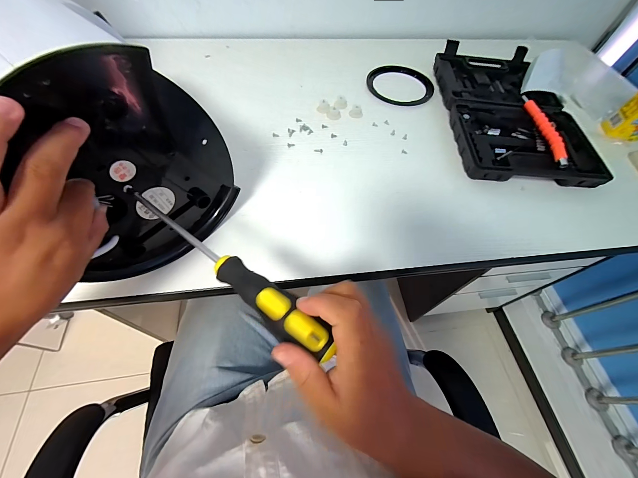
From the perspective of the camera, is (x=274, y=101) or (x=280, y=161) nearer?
(x=280, y=161)

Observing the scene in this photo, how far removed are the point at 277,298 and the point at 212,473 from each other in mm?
154

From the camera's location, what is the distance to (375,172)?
0.422 metres

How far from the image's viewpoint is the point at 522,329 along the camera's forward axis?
3.426ft

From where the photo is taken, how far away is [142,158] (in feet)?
0.779

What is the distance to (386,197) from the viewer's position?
0.391 meters

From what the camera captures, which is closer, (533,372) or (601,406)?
(601,406)

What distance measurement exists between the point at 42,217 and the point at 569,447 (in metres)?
1.438

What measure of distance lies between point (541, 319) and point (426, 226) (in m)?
0.960

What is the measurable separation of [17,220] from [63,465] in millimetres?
316

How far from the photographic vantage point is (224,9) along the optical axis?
584 mm

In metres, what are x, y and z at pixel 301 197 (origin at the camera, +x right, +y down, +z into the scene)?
(-0.025, -0.060, 0.393)

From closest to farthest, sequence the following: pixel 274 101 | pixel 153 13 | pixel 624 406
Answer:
pixel 274 101, pixel 153 13, pixel 624 406

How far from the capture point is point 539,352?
38.92 inches

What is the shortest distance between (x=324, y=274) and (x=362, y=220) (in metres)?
0.095

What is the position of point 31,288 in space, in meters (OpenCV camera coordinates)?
(-0.182, 0.032, 0.171)

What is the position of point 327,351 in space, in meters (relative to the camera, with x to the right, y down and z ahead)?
(0.006, 0.073, 0.175)

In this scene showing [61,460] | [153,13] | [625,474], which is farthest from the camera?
[625,474]

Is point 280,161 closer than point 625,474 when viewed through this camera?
Yes

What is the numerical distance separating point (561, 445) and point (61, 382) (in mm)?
1737

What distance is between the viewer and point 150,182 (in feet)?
0.839

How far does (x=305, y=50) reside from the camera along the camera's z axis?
630 millimetres

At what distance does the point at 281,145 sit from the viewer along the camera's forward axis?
0.439 metres
